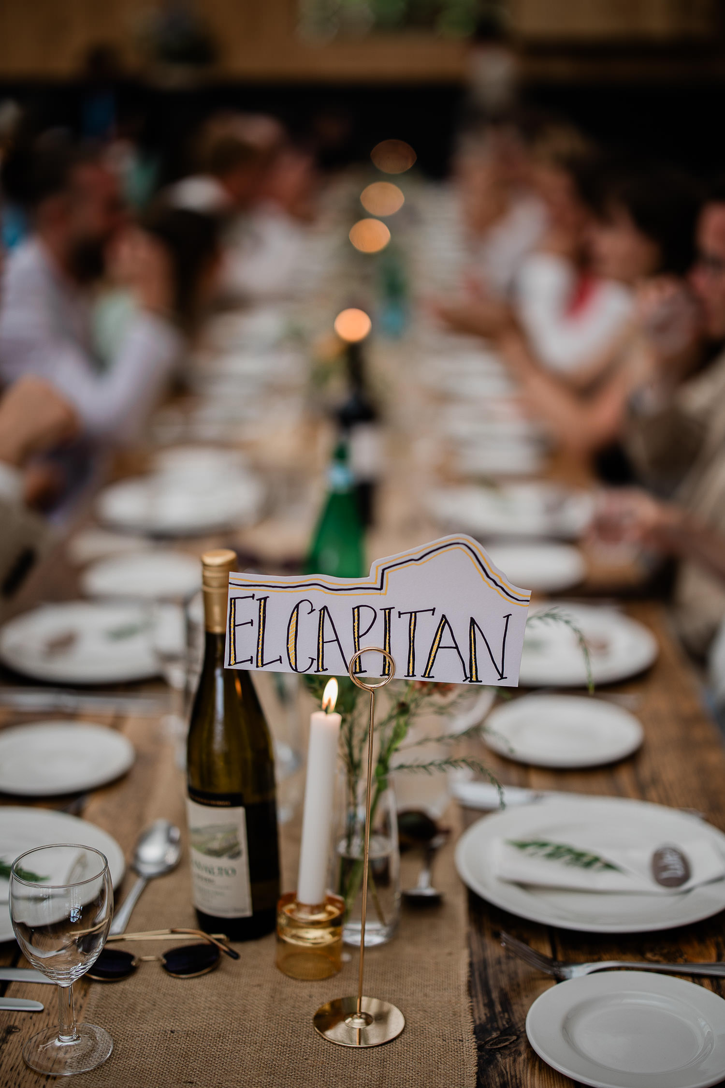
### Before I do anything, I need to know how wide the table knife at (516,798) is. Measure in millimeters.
Approximately 18 mm

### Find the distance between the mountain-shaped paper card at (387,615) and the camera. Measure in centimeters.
Approximately 113.9 cm

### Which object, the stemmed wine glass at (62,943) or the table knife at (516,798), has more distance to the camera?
The table knife

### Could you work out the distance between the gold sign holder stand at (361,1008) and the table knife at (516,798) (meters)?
Approximately 0.339 m

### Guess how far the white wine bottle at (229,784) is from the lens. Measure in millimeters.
Approximately 1286 mm

